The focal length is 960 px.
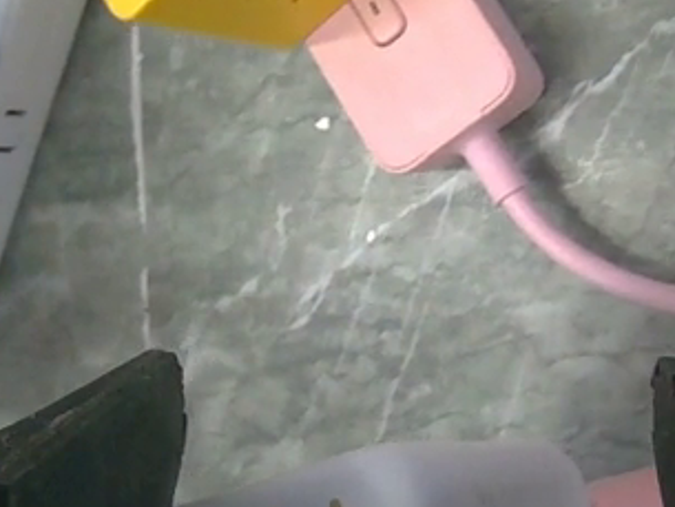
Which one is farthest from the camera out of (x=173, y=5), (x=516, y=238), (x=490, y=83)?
(x=516, y=238)

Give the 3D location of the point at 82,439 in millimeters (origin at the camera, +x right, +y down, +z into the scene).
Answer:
(-28, 21, 112)

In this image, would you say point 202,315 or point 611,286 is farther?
point 202,315

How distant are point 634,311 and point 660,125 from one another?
47mm

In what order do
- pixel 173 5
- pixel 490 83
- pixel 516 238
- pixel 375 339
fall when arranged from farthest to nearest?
pixel 375 339 > pixel 516 238 > pixel 490 83 > pixel 173 5

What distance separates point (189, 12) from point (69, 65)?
13.3cm

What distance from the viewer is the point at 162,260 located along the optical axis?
317 millimetres

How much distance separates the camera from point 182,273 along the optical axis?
0.313 m

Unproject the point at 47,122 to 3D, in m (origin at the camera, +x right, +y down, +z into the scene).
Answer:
(-0.097, -0.044, 0.338)

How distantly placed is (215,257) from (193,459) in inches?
2.62

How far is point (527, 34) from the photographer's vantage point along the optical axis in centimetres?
24.8

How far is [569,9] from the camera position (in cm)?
24.1

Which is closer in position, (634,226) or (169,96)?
(634,226)

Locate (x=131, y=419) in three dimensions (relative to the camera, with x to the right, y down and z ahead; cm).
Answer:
(-2.6, 2.1, 12.8)

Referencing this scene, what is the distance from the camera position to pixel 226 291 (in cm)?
30.5

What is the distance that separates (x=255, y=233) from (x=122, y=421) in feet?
0.577

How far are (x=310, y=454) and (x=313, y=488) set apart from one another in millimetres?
177

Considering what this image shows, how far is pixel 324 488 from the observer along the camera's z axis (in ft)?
0.390

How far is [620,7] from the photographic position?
0.235 meters

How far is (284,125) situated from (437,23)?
0.238 feet

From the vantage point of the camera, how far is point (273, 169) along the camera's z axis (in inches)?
11.52

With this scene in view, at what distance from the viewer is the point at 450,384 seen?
268 millimetres

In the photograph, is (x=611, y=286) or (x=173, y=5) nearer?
(x=173, y=5)
